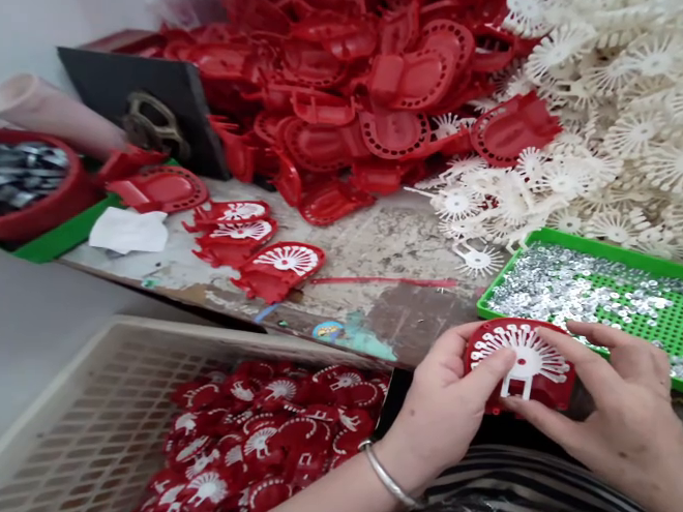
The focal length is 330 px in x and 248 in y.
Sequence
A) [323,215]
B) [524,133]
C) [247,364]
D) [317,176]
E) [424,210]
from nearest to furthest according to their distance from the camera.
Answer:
[524,133]
[424,210]
[323,215]
[317,176]
[247,364]

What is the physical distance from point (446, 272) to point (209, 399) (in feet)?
2.78

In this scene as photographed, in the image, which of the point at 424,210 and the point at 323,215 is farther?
the point at 323,215

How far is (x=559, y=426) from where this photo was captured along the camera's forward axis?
0.544 feet

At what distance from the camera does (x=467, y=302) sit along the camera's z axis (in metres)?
0.32

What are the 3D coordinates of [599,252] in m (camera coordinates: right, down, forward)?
(0.272, -0.009, 0.295)

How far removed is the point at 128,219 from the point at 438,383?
478mm

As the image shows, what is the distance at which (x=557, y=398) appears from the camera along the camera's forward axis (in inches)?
7.26

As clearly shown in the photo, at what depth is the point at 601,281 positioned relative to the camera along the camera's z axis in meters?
0.28

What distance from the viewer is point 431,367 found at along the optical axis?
8.21 inches

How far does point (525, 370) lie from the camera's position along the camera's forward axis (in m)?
0.20

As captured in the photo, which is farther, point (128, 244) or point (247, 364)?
point (247, 364)

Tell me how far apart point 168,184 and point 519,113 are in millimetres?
483

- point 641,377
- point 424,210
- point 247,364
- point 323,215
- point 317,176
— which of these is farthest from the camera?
point 247,364

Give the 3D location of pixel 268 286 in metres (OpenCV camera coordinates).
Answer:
(-0.077, 0.047, 0.408)

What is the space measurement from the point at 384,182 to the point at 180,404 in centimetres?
95.0

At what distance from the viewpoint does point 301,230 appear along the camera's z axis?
46.9 cm

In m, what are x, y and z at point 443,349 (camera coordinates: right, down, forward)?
(0.072, 0.088, 0.220)

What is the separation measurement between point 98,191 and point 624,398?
2.157ft

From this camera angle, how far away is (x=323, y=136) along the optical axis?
1.511 ft

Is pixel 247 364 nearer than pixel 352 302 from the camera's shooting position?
No

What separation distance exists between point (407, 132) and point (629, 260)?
320 mm

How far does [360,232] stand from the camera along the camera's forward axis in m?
0.44
